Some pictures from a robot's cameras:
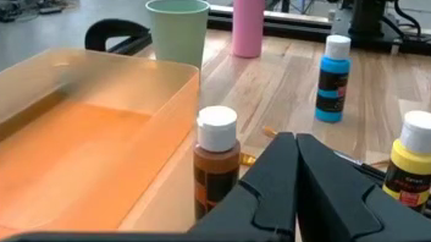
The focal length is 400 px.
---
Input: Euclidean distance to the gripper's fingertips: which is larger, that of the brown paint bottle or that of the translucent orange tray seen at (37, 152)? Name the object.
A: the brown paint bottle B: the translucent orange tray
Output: B
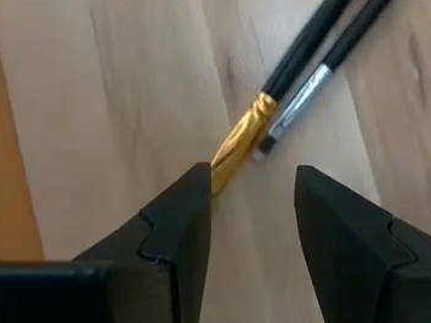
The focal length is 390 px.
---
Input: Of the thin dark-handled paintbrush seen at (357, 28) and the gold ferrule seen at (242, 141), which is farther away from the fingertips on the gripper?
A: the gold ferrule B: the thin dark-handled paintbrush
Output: B
